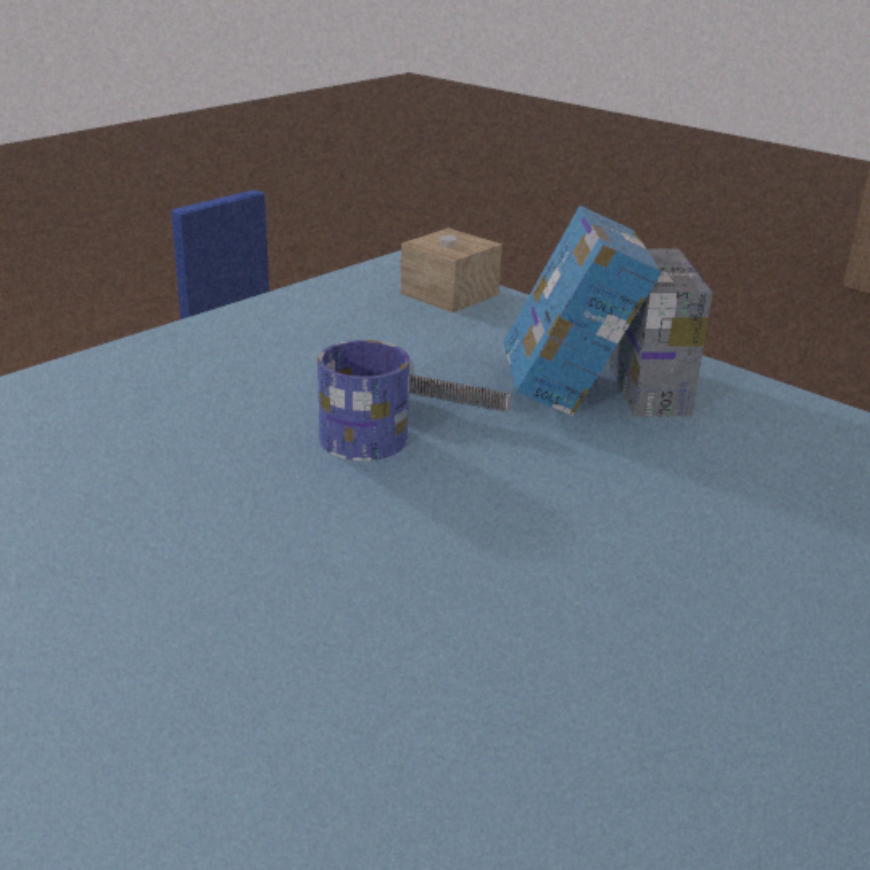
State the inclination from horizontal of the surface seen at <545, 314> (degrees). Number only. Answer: 66
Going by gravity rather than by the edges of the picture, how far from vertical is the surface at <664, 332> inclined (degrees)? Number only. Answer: 0
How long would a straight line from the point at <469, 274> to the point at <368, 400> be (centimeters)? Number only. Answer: 30.8
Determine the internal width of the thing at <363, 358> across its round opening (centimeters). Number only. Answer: 5.9
